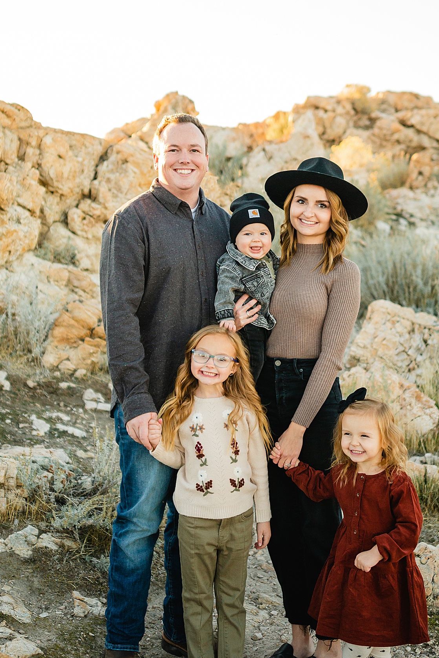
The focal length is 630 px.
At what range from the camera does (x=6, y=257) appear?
6.94m

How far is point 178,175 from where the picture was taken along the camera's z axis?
9.14ft

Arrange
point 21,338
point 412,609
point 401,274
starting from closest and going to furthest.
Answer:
point 412,609 < point 21,338 < point 401,274

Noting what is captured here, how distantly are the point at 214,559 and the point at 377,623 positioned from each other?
72 cm

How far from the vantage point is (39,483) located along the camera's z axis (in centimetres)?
393

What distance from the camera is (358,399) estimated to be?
266cm

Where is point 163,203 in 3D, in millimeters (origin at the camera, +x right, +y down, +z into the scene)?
(-245, -551, 2800)

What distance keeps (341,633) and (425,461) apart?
275cm

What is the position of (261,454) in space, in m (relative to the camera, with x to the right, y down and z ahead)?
(0.19, 0.55, 2.75)

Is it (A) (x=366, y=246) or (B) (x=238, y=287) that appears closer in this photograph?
(B) (x=238, y=287)

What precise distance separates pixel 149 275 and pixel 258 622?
202cm

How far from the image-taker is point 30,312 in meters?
6.48

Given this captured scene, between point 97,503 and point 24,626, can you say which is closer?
point 24,626

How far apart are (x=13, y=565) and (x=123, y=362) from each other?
1.52 metres

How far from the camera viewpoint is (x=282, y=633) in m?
3.33

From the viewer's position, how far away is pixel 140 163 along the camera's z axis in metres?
8.18

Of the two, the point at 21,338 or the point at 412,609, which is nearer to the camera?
the point at 412,609

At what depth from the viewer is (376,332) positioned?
653cm

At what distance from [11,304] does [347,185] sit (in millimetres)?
4628

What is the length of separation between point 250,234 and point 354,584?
1.52 m

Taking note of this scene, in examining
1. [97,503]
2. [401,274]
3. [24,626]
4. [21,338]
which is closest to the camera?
[24,626]

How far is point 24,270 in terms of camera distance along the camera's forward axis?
275 inches

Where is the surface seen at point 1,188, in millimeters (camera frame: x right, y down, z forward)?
(-2344, -1510, 6949)
